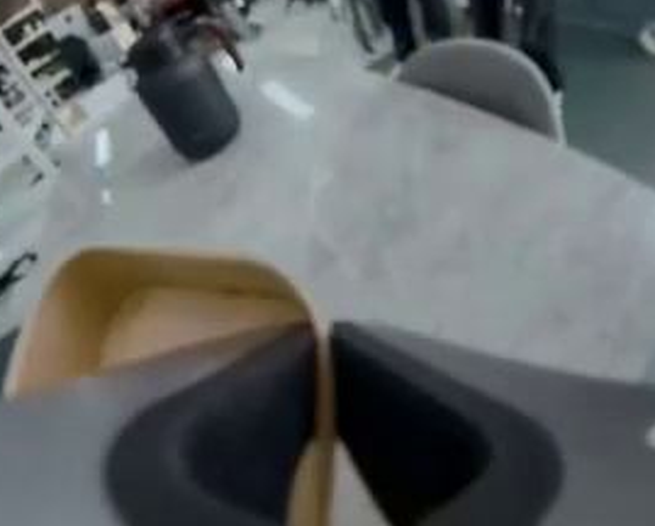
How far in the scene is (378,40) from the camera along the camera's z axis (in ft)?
9.275

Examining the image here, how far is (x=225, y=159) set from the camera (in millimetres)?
563

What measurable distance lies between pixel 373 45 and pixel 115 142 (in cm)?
274.5

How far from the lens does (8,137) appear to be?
4.425 ft

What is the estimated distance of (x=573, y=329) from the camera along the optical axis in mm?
265

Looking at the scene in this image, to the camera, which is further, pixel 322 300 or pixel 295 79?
pixel 295 79

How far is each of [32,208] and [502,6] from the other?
245.3 cm

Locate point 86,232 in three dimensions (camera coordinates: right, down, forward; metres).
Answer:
(-0.419, -0.032, 0.580)

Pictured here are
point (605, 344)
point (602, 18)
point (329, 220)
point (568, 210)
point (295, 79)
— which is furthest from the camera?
point (602, 18)

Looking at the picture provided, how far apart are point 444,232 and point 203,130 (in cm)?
40.1

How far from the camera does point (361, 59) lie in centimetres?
270.0

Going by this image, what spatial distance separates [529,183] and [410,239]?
137 millimetres

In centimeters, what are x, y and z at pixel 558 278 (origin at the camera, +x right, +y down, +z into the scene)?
(19.3, 2.2, 29.0)

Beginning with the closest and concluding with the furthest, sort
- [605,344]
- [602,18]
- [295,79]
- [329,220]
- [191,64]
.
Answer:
[605,344], [329,220], [191,64], [295,79], [602,18]

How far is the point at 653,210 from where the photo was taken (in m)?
0.278

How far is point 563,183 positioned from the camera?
0.331 m

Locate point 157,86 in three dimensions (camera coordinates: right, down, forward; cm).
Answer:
(-25.7, -24.9, 46.7)

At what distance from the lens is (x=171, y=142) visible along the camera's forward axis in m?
0.550

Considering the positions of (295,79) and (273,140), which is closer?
(273,140)

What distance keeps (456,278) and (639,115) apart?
1.520 meters

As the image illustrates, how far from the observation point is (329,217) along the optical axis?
41.6 centimetres

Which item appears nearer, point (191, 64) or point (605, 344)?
point (605, 344)

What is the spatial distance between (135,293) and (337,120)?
44.0cm
